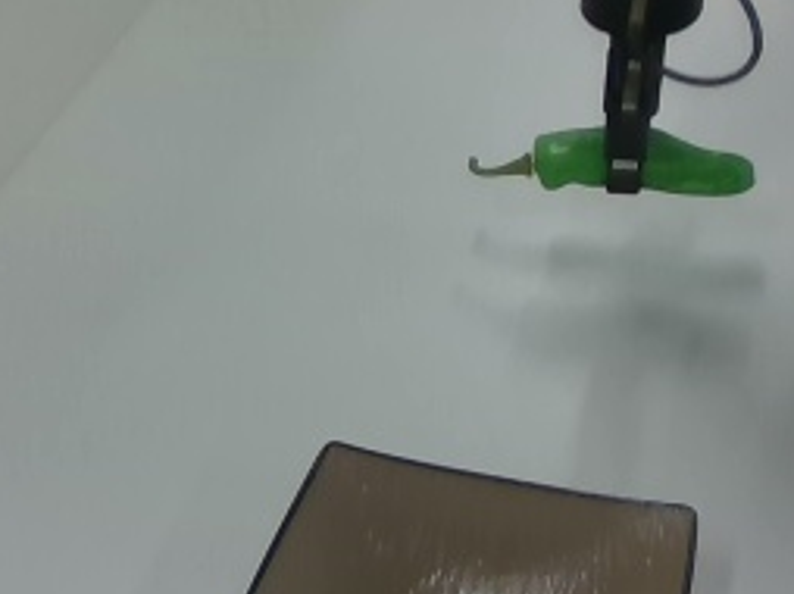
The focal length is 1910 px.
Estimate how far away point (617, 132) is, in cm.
119.9
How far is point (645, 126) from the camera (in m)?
1.187
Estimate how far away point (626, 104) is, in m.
1.177
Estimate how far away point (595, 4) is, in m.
1.178
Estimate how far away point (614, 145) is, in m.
1.212
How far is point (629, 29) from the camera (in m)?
1.172
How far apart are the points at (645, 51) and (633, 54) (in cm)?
0.8
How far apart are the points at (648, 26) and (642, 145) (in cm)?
7.8
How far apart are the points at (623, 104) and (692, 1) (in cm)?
7.4
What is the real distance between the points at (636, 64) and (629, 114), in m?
0.034
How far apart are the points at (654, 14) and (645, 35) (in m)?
0.016
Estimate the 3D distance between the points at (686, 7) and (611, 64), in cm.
6.4
